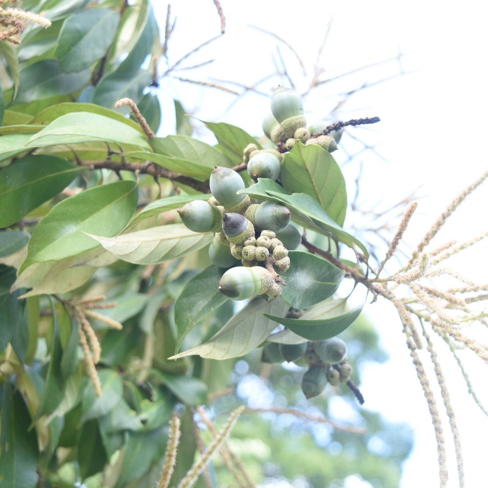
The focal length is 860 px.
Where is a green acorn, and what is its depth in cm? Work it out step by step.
Position in the image: (246, 282)
Endpoints: (219, 285), (274, 279)
Apparent size = sqrt((274 - 219)**2 + (285 - 279)**2) = 55 px
Real size ~ 2.3 cm
Depth = focal length * real size / apparent size = 860 * 2.3 / 55 = 36.0 cm
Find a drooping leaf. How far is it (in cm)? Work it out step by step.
Position in the image: (155, 244)
Endpoints: (88, 236), (212, 238)
Apparent size = sqrt((212 - 88)**2 + (238 - 236)**2) = 124 px
Real size ~ 6.4 cm
Depth = focal length * real size / apparent size = 860 * 6.4 / 124 = 44.4 cm
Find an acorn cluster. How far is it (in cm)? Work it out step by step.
Position in the image: (244, 236)
Endpoints: (211, 172), (277, 295)
Apparent size = sqrt((277 - 211)**2 + (295 - 172)**2) = 140 px
Real size ~ 6.3 cm
Depth = focal length * real size / apparent size = 860 * 6.3 / 140 = 38.7 cm
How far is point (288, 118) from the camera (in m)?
0.45
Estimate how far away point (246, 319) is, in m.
0.42
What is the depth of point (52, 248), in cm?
43.0
